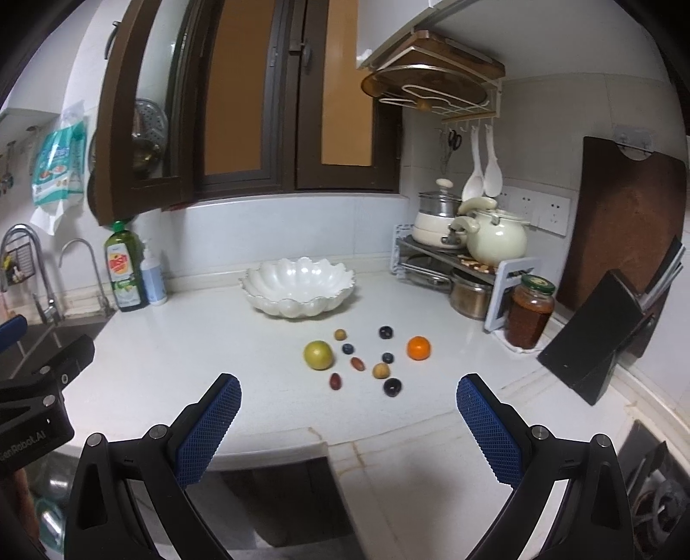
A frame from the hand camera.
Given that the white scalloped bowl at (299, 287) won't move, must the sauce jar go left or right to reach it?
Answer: left
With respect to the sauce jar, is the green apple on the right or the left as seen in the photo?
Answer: left
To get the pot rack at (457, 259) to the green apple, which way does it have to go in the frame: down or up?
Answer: down
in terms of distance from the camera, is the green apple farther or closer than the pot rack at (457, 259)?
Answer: closer
